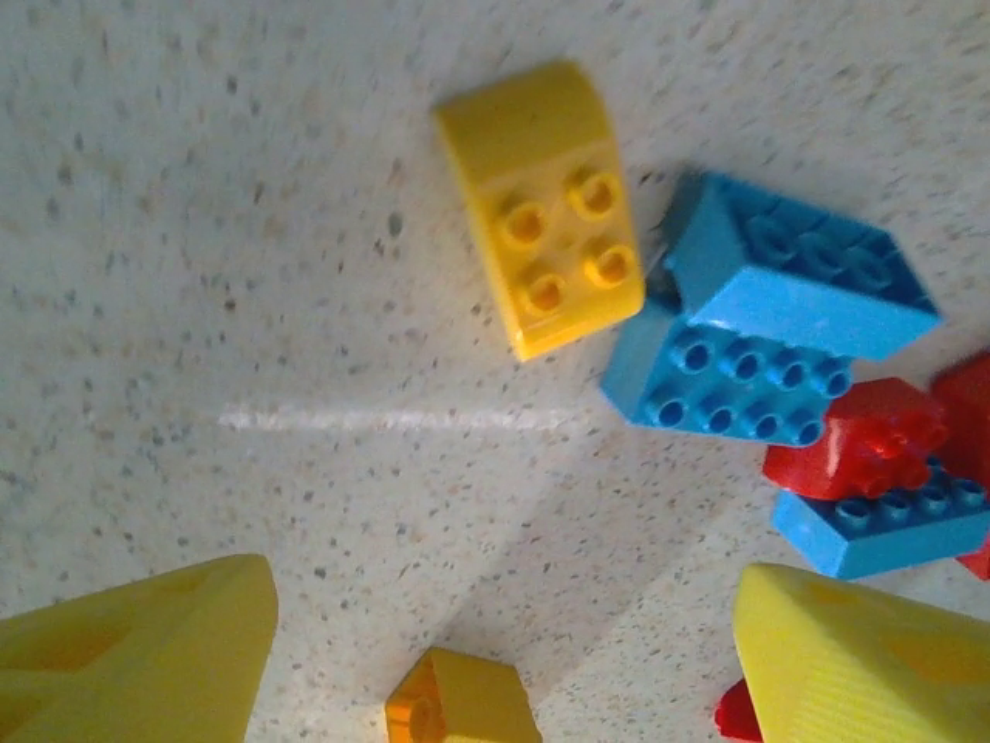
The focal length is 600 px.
Question: How long is the blue brick at (771, 267) at its longest point in inches? No need to be exact.
Answer: 3

Question: Tell me the distance between the yellow brick at (455, 697) and the yellow lego at (531, 143). Use inches. No need to be exact.
Answer: 7

Question: The blue brick at (771, 267) — depth in inches? No need to be exact.
Answer: 5

